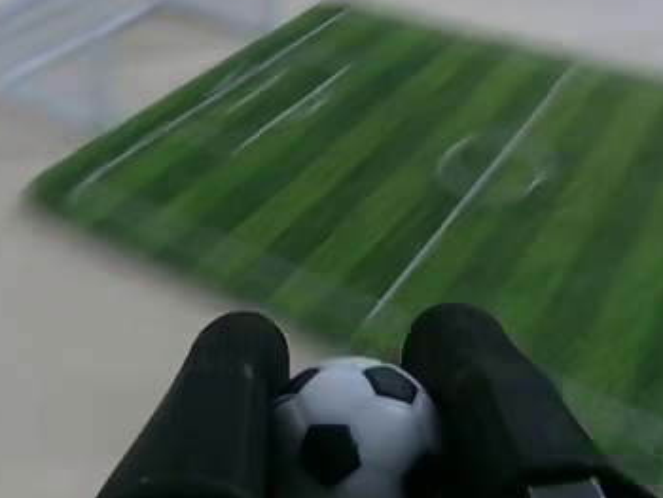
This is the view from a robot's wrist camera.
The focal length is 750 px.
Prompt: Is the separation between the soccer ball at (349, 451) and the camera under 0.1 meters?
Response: Yep.

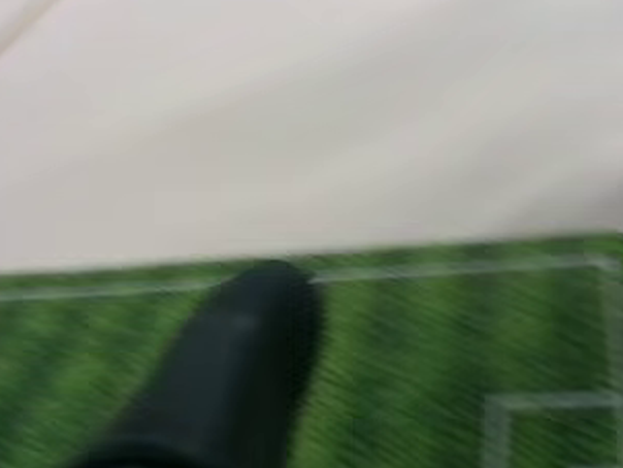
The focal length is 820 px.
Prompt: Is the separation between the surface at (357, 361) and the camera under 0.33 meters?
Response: Yep.

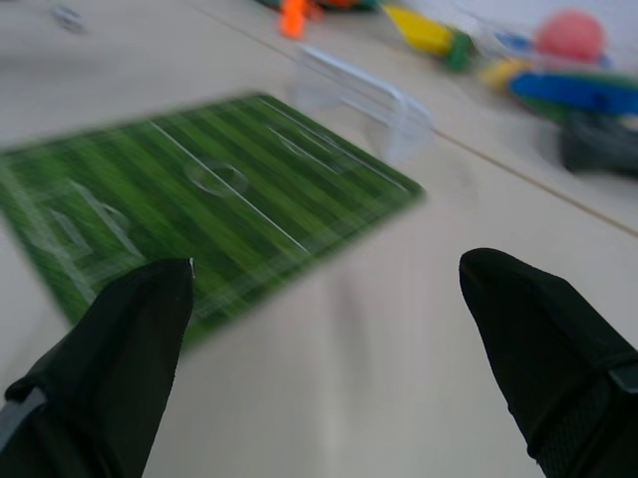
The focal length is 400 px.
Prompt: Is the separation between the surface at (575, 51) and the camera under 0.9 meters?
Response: Yep.

